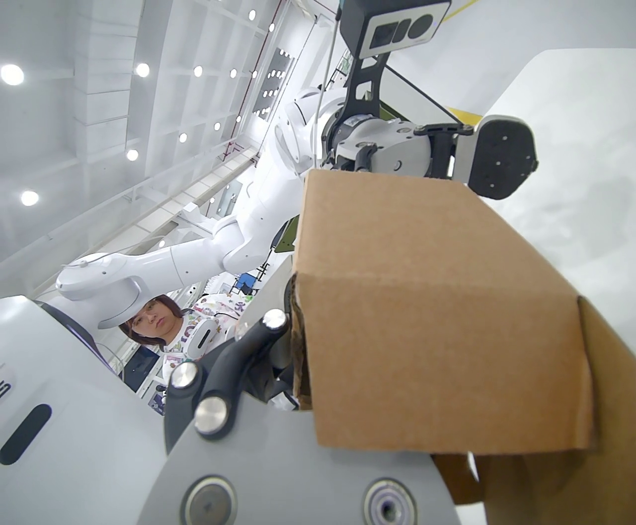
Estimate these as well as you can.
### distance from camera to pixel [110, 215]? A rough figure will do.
roughly 4.3 meters

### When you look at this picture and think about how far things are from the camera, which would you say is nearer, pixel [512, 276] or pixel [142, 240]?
pixel [512, 276]

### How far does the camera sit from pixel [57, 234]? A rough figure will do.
roughly 3.5 meters

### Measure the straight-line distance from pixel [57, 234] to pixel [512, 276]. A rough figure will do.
roughly 5.4 meters

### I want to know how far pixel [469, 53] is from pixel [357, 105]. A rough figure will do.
roughly 2.1 meters

